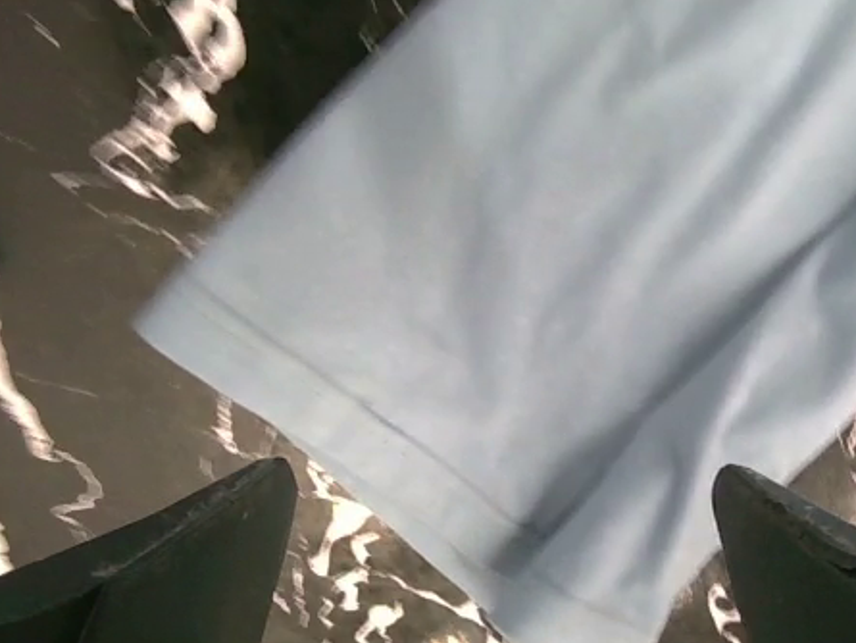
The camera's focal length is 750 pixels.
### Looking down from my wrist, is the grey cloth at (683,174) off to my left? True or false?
false

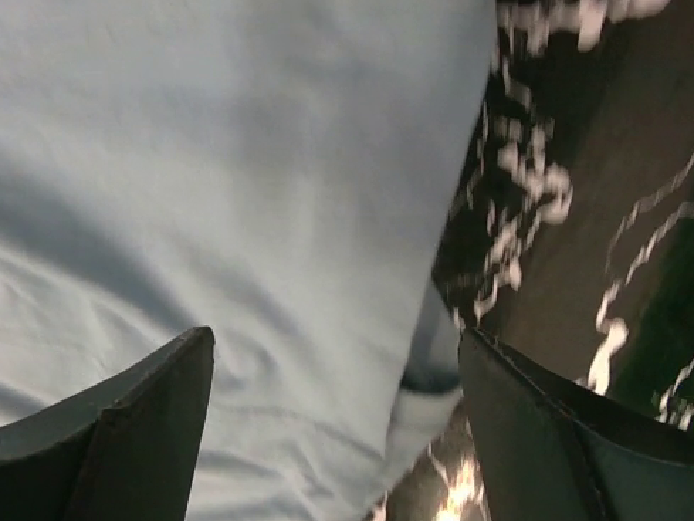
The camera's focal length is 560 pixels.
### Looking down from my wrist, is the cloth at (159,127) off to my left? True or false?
true

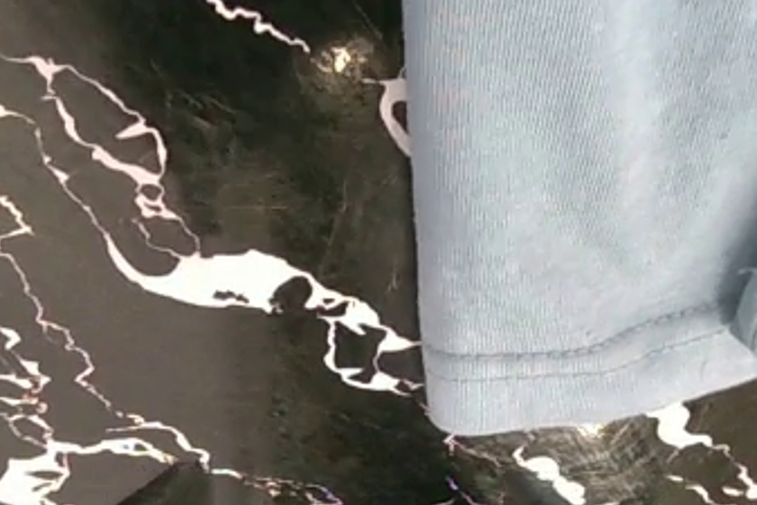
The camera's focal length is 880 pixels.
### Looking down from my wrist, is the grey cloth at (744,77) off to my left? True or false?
false

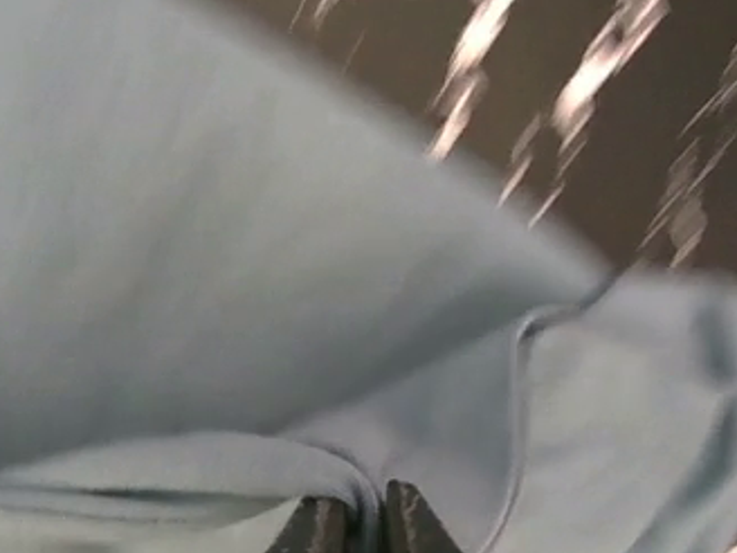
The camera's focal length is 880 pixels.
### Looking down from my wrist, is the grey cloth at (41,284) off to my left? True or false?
true

